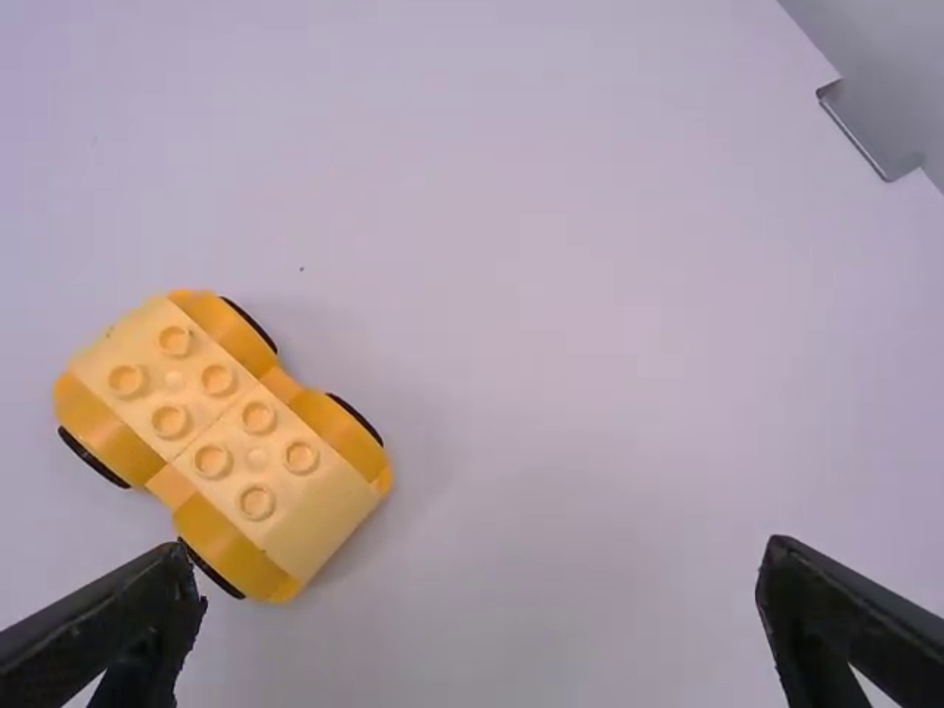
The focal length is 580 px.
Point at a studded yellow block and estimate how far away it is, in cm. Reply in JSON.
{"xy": [182, 401], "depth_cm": 15.5}
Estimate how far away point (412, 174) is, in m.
0.242
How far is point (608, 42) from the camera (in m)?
0.293
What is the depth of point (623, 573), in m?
0.205
